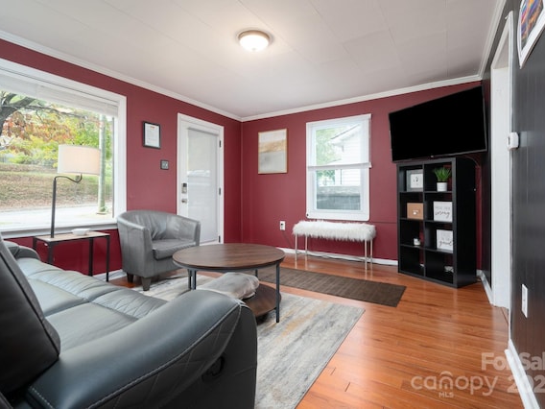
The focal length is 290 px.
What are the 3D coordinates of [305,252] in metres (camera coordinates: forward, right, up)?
(4.55, 0.52, -0.74)

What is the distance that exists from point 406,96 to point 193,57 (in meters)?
2.75

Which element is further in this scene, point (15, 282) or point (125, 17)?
point (125, 17)

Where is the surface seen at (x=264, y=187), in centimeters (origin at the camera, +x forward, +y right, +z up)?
(521, -14, 30)

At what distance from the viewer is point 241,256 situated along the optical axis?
7.63ft

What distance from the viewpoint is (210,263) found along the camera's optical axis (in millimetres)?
2107

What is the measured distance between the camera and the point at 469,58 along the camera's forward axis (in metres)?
3.03

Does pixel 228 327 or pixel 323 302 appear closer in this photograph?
pixel 228 327

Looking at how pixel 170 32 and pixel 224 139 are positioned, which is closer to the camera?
pixel 170 32

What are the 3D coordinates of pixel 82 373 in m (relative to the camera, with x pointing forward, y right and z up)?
(0.60, -0.39, -0.35)

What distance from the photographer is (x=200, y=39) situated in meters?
2.67

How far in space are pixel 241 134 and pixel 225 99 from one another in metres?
1.15

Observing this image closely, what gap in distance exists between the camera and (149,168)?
149 inches

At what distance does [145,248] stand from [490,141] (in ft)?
11.5

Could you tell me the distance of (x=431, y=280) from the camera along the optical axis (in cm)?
322

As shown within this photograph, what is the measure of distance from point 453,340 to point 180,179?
3.63 m

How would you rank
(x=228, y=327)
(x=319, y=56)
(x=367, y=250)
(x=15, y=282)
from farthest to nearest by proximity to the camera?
(x=367, y=250), (x=319, y=56), (x=228, y=327), (x=15, y=282)

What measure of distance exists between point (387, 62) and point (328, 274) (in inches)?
97.3

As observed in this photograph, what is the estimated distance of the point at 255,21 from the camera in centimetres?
240

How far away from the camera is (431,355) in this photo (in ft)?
5.82

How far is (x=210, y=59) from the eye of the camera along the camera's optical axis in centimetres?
305

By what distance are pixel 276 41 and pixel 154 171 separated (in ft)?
7.32

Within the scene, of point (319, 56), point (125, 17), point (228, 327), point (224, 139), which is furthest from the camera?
point (224, 139)
